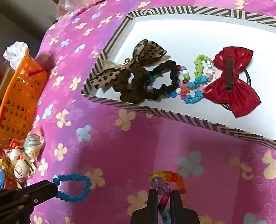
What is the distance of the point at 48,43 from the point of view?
1.886ft

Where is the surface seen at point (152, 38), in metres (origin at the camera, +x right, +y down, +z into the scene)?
(0.025, -0.151, 0.340)

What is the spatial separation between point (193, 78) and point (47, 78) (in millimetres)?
441

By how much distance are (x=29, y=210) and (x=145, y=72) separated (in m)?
0.256

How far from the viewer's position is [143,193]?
226 mm

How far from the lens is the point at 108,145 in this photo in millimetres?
286

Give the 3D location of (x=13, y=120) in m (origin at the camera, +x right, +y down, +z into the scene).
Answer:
(-0.338, 0.001, 0.395)

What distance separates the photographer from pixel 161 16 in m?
0.345

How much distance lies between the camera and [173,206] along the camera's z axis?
3.51 inches

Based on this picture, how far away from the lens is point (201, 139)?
0.221 meters

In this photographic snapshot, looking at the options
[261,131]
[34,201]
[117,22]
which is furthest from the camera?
[117,22]

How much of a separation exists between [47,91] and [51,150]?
0.650 feet

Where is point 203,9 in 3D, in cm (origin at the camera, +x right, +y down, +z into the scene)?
(11.3, -20.2, 27.9)

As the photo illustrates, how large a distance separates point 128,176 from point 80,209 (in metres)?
0.116

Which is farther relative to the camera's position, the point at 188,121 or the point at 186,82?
the point at 186,82

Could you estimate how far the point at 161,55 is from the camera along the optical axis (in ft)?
0.934

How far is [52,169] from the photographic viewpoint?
33.6 centimetres

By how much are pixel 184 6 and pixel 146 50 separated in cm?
13.3

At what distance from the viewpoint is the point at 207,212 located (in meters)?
0.178

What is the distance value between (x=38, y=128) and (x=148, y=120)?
29.7 cm

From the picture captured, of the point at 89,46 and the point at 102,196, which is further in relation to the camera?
the point at 89,46

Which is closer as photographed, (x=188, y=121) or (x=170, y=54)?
(x=188, y=121)

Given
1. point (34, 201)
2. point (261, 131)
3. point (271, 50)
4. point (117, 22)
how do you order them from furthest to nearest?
point (117, 22)
point (271, 50)
point (261, 131)
point (34, 201)
